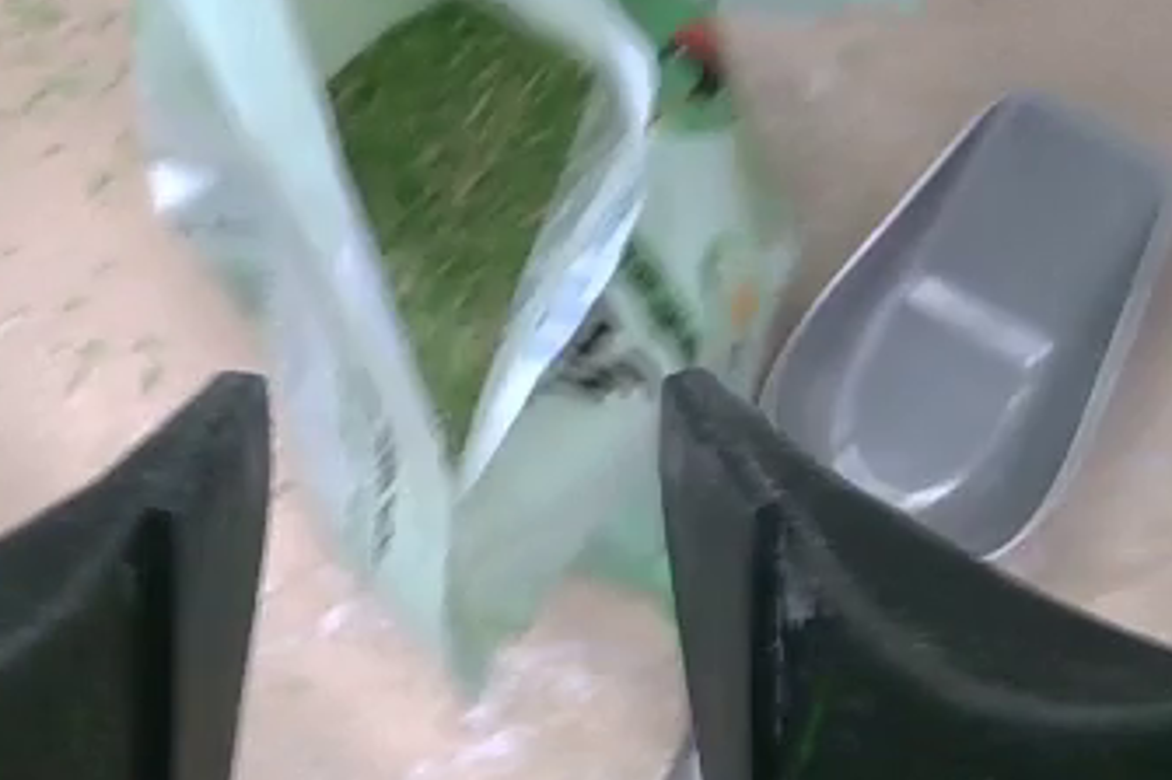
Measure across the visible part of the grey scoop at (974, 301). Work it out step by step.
Actual size ~ 8.0 cm
Edges: (869, 240), (1114, 382)
Size in pixels = sqrt((1114 - 869)**2 + (382 - 240)**2) = 283 px
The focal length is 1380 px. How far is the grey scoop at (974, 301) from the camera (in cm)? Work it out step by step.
Distance from the camera = focal length * actual size / size in pixels = 1380 * 8.0 / 283 = 39.0 cm
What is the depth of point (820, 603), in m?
0.084
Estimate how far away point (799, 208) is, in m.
0.429
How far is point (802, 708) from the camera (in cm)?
8.5
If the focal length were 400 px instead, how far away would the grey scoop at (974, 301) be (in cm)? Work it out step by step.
Distance from the camera = focal length * actual size / size in pixels = 400 * 8.0 / 283 = 11.3 cm
